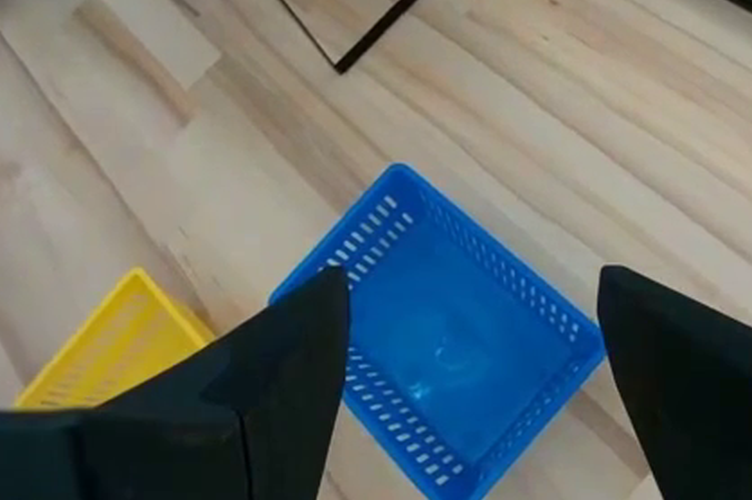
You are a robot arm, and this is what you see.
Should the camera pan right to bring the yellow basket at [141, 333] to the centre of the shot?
No
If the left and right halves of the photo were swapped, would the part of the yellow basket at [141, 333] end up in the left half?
No
